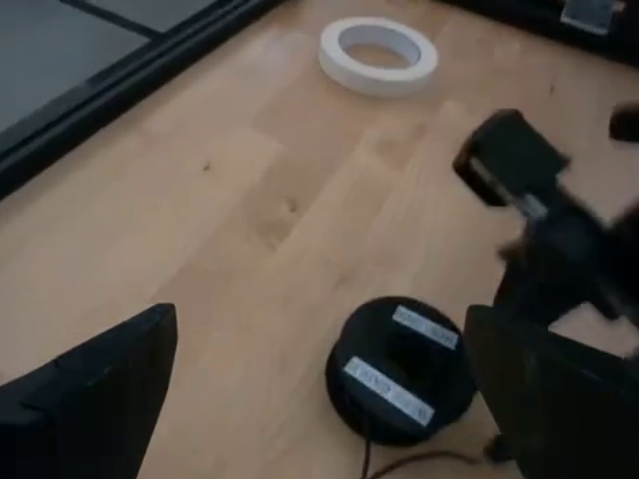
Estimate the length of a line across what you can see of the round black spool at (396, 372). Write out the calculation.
Actual size ≈ 6.8 cm
Opposite edges: (376, 300), (417, 442)
Size in pixels = √((417 − 376)² + (442 − 300)²) = 148 px
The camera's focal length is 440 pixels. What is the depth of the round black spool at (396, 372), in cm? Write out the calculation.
Distance from the camera = focal length × actual size / size in pixels = 440 × 6.8 / 148 = 20.2 cm
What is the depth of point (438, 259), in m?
0.291
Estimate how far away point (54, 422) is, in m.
0.059
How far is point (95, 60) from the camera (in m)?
1.738
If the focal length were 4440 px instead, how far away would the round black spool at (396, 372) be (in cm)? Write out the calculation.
Distance from the camera = focal length × actual size / size in pixels = 4440 × 6.8 / 148 = 204.0 cm
